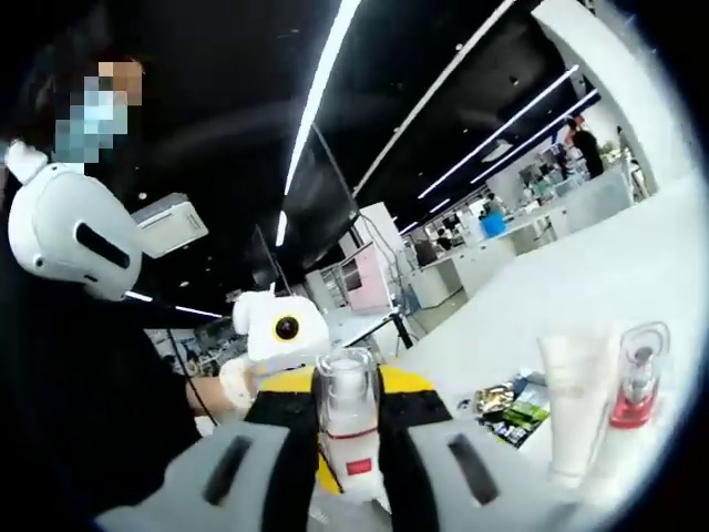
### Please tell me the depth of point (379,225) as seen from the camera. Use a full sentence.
Point (379,225) is at a depth of 5.185 m.

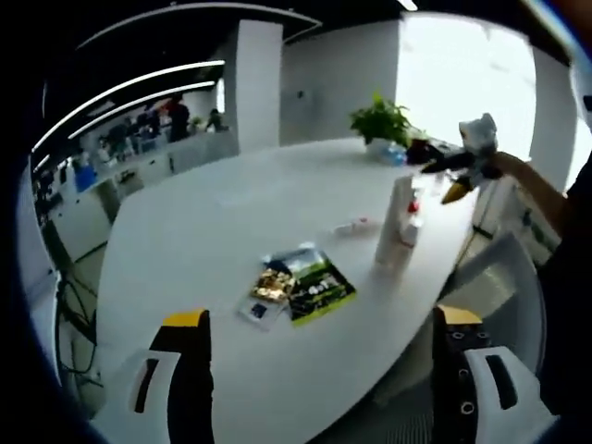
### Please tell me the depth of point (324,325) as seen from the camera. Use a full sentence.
Point (324,325) is at a depth of 0.264 m.

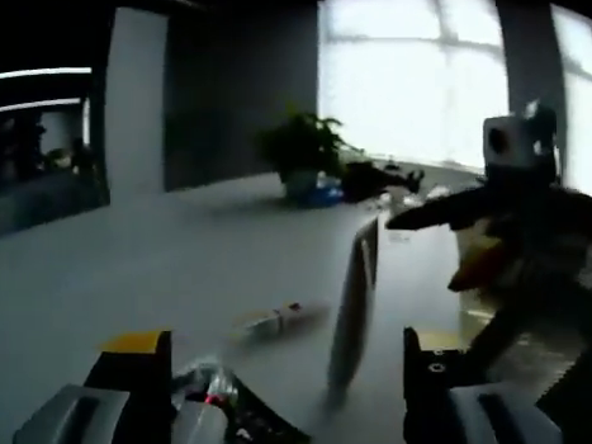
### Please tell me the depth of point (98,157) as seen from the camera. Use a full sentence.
Point (98,157) is at a depth of 2.115 m.

